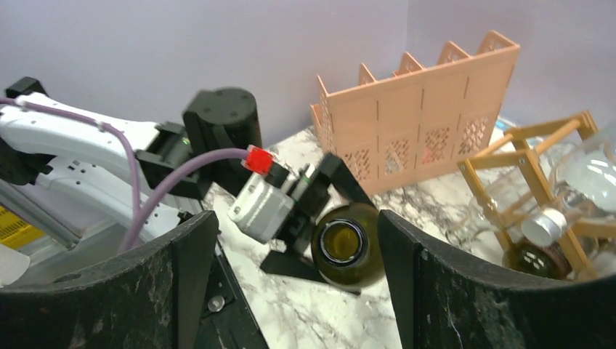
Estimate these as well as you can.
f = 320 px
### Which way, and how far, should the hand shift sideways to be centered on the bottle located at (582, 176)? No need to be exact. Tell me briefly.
34 centimeters to the right, roughly.

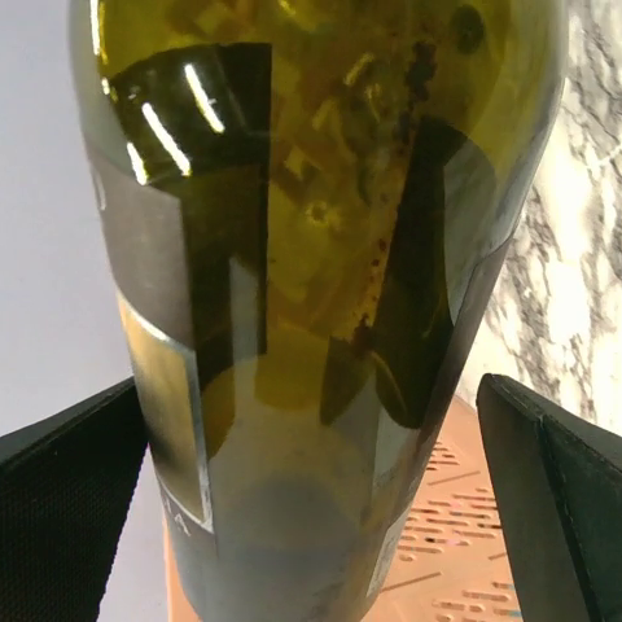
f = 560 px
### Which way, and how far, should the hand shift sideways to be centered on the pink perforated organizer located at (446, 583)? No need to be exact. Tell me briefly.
7 centimeters to the right, roughly.

